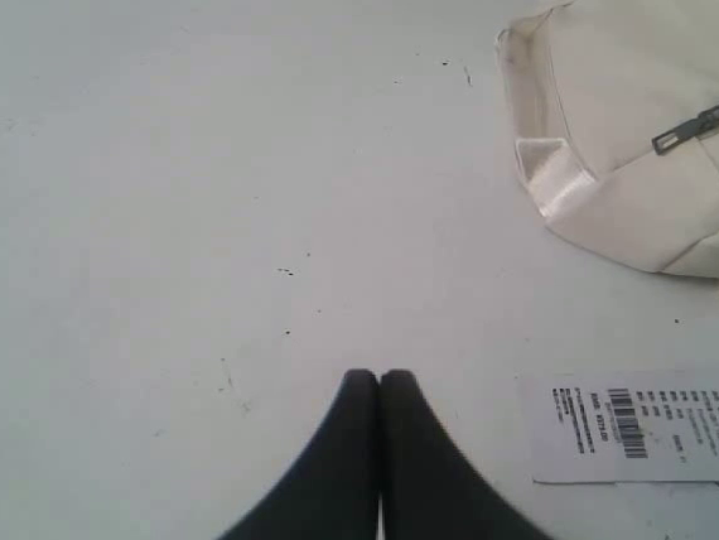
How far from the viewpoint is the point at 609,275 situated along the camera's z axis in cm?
30.6

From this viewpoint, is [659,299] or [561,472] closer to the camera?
[561,472]

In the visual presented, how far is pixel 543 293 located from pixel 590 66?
128 mm

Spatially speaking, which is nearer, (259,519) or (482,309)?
(259,519)

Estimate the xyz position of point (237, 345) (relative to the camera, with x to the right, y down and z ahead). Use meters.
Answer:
(-0.055, 0.034, 0.285)

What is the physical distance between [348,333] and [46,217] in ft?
0.644

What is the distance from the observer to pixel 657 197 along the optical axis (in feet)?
0.887

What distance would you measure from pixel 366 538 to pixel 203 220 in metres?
0.302

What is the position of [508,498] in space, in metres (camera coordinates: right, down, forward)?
(0.054, 0.083, 0.229)

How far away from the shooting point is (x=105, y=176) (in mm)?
387

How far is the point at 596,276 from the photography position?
12.05 inches

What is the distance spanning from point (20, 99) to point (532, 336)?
40.6cm

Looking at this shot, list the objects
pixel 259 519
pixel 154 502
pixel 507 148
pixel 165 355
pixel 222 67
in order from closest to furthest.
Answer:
pixel 259 519 → pixel 154 502 → pixel 165 355 → pixel 507 148 → pixel 222 67

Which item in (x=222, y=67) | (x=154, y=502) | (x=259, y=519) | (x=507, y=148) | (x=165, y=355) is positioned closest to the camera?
(x=259, y=519)

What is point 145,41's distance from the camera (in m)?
0.528

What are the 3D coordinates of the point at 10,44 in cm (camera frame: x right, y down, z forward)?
(-29.5, -19.1, 53.2)

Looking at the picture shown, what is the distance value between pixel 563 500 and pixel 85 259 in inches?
10.11

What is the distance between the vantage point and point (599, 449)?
240 mm

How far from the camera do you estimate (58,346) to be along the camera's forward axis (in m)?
0.289

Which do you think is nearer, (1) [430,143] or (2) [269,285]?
(2) [269,285]

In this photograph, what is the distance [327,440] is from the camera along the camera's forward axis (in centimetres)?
9.0

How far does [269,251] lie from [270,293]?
0.031 meters

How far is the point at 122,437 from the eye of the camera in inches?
10.00
